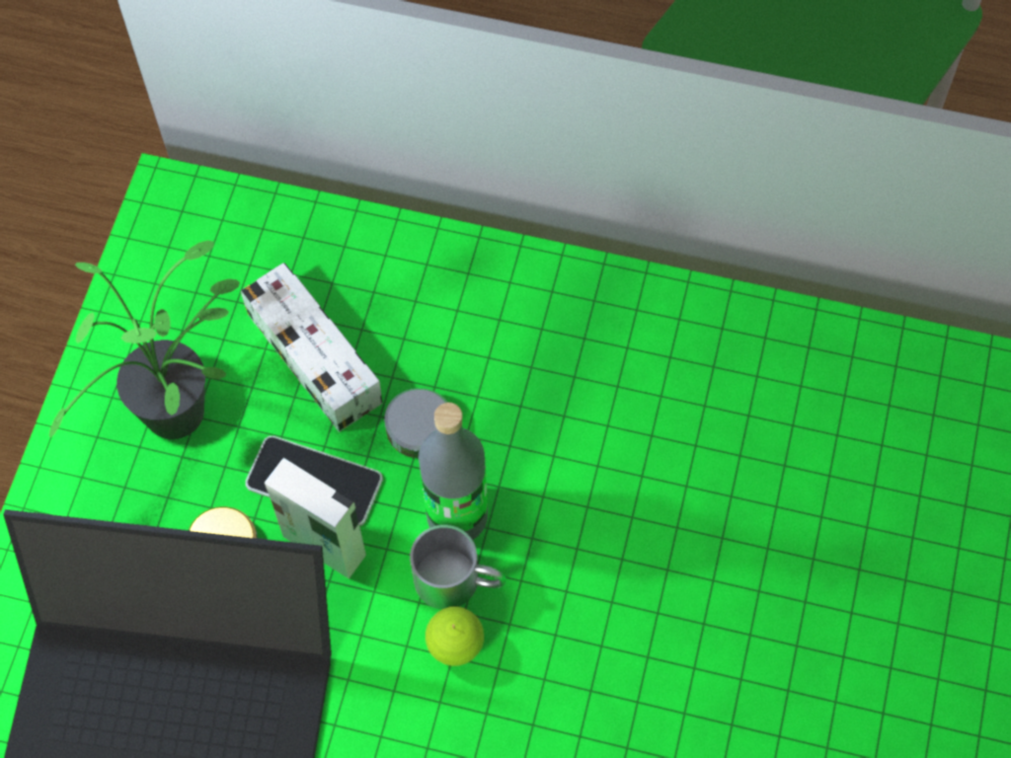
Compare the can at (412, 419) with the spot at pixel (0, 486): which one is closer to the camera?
The closer one is the can at (412, 419).

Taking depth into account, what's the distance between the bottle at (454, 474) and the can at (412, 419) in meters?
Roughly 0.2 m.

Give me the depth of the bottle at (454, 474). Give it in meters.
Close to 2.1 m.

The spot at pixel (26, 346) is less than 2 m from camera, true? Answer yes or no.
No

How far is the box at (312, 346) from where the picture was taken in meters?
About 2.3 m.

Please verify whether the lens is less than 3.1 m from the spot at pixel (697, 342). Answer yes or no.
Yes

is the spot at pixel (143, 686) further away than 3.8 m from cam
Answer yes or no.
No

